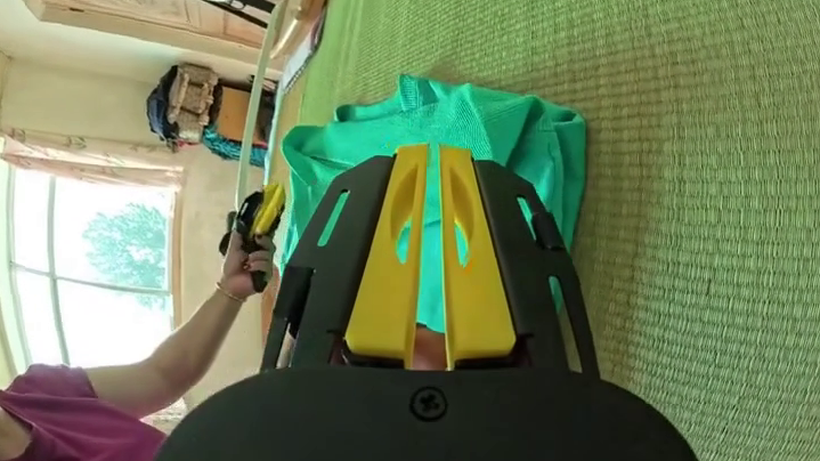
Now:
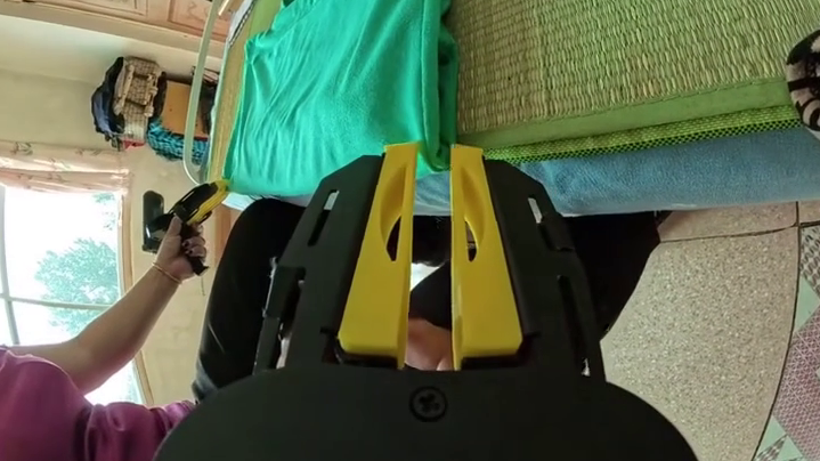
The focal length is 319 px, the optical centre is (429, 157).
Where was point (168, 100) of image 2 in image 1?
[224, 107]
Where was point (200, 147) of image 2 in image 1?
[258, 155]
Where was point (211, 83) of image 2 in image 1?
[270, 93]
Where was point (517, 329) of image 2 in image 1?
on the gripper
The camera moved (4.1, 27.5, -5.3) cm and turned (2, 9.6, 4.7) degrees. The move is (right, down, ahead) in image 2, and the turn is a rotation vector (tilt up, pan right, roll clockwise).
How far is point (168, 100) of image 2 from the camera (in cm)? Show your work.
Same point in image 1: (224, 107)
Lens distortion: too large to triangulate
Depth: about 200.4 cm
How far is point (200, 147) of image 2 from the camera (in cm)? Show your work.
Same point in image 1: (258, 155)
Lens distortion: too large to triangulate
Depth: about 221.0 cm
